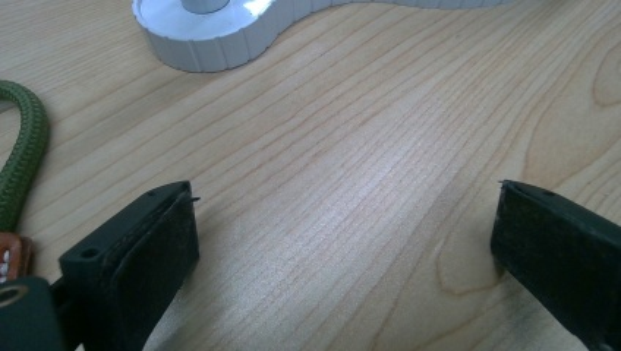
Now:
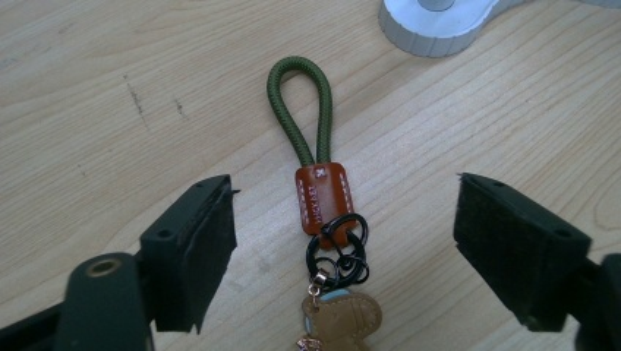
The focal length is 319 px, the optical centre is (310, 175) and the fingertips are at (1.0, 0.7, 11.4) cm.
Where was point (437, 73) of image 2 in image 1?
[213, 92]
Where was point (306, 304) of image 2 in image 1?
out of view
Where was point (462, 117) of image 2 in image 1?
[241, 145]
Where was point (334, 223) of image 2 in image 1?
out of view
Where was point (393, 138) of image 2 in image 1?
[135, 183]
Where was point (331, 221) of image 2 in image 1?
out of view
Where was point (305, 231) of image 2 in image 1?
out of view
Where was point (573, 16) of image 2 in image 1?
[388, 18]
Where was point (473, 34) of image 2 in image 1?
[252, 37]
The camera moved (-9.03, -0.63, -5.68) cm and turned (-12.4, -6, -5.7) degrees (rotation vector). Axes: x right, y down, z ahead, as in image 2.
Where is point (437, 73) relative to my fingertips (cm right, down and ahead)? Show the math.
Match in image 1: (213, 92)
Lens distortion: small
Without the rotation = (213, 92) rotated by (12.4, 6, 5.7) degrees = (254, 7)
Shift in x = 254 - 437 = -183 px
Pixels from centre = 254 - 310 = -56 px
Depth = (focal length * move right - pixels from centre * move ahead) / shift = (319 * (-9.03) - (-56) * (-5.68)) / (-183) = (-2880.57 - 318.08) / (-183) = -3198.65 / (-183) = 17.5 cm
Right of the camera = (x - centre x) * depth / focal length = (437 - 310) * 17.5 / 319 = 7.0 cm
Down from the camera = (y - centre y) * depth / focal length = (73 - 175) * 17.5 / 319 = -5.6 cm
From the fingertips = (right, down, depth) - fingertips = (7.0, -5.6, 17.5) - (1.0, 0.7, 11.4) = (6.0, -6.3, 6.1) cm
If I closed now, would that point be between the fingertips? no
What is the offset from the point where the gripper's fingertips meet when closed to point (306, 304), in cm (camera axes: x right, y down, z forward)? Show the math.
Match in image 1: out of view, so can't triangulate
Depth by eye ≈ 14.4 cm
Right of the camera = (x - centre x) * depth / focal length = (306 - 310) * 14.4 / 319 = -0.2 cm
Down from the camera = (y - centre y) * depth / focal length = (304 - 175) * 14.4 / 319 = 5.8 cm
From the fingertips = (right, down, depth) - fingertips = (-0.2, 5.8, 14.4) - (1.0, 0.7, 11.4) = (-1.2, 5.1, 3.0) cm
If I closed now, would that point be between the fingertips? no
